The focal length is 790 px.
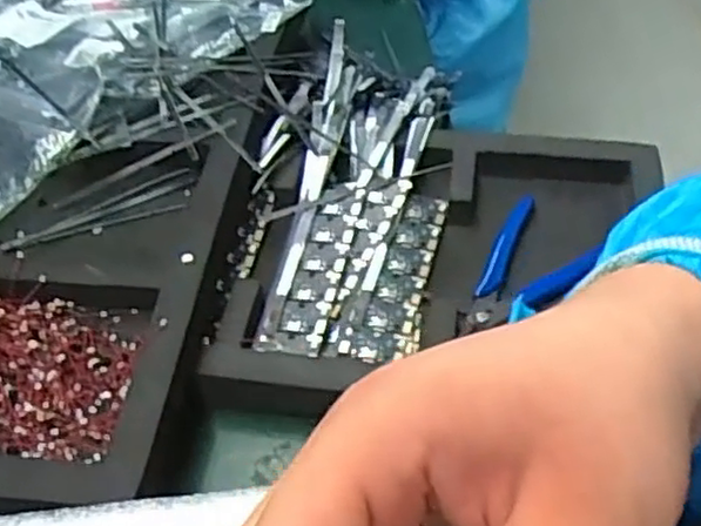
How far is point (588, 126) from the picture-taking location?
217.9 cm

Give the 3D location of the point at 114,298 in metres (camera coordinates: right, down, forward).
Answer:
(-0.127, 0.019, 0.427)

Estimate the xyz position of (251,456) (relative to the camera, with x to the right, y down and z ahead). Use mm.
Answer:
(-52, 103, 420)

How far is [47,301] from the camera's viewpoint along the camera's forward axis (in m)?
0.426

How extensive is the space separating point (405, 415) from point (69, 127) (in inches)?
15.37

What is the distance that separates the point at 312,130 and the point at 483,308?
0.169 meters

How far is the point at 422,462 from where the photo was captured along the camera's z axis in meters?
0.164

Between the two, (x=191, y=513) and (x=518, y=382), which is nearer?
(x=518, y=382)

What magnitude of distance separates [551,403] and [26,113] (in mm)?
434

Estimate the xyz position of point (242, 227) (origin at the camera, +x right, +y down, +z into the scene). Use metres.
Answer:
(-0.068, -0.023, 0.499)

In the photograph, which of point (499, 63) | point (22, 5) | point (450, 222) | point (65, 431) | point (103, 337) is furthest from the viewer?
point (499, 63)

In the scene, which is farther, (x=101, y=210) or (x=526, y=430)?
(x=101, y=210)

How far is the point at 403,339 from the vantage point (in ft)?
1.448

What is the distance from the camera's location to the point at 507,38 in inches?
39.47

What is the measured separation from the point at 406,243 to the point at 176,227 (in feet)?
0.457

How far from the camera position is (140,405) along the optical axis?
382 millimetres

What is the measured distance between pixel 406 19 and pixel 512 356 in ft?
1.951

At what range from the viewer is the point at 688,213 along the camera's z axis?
0.264 meters

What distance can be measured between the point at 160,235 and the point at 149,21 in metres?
0.193

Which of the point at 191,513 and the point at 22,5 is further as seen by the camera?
the point at 22,5

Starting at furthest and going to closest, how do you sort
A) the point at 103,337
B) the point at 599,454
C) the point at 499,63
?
the point at 499,63 > the point at 103,337 > the point at 599,454

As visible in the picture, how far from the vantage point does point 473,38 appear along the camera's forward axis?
94.4cm

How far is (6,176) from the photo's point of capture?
478 millimetres
